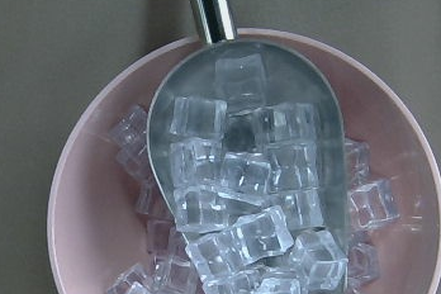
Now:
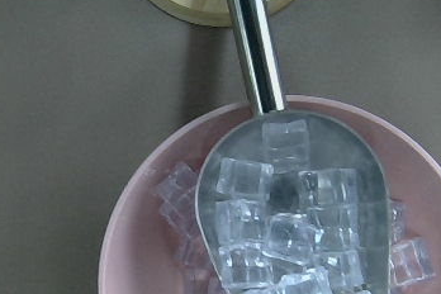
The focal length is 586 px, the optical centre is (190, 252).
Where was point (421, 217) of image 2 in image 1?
[384, 157]
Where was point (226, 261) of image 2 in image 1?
[181, 205]
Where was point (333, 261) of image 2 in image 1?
[290, 200]
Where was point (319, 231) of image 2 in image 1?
[277, 171]
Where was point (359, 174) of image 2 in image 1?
[316, 109]
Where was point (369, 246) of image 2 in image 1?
[327, 185]
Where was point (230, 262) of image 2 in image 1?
[184, 205]
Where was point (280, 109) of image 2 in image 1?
[230, 39]
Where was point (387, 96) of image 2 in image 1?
[353, 40]
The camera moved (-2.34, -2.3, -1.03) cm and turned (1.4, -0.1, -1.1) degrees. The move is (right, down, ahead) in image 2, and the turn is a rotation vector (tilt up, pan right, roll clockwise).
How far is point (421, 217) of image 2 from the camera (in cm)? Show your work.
Match in image 1: (384, 157)
Lens distortion: small
Corrected for the turn = (384, 157) rotated by (-1.4, 0.1, 1.1) degrees = (386, 175)
Parallax in y = 175 - 217 = -42 px
Pixels from centre = 175 - 252 = -77 px
Depth = (focal length * move down - pixels from centre * move ahead) / parallax = (586 * (-2.3) - (-77) * (-1.03)) / (-42) = (-1347.8 - 79.31) / (-42) = -1427.11 / (-42) = 34.0 cm
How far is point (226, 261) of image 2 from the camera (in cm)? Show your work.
Match in image 1: (181, 205)
Lens distortion: small
Corrected for the turn = (181, 205) rotated by (-1.4, 0.1, 1.1) degrees = (183, 219)
Parallax in x = 183 - 226 = -43 px
Pixels from centre = 183 - 190 = -7 px
Depth = (focal length * move right - pixels from centre * move ahead) / parallax = (586 * (-2.34) - (-7) * (-1.03)) / (-43) = (-1371.24 - 7.21) / (-43) = -1378.45 / (-43) = 32.1 cm
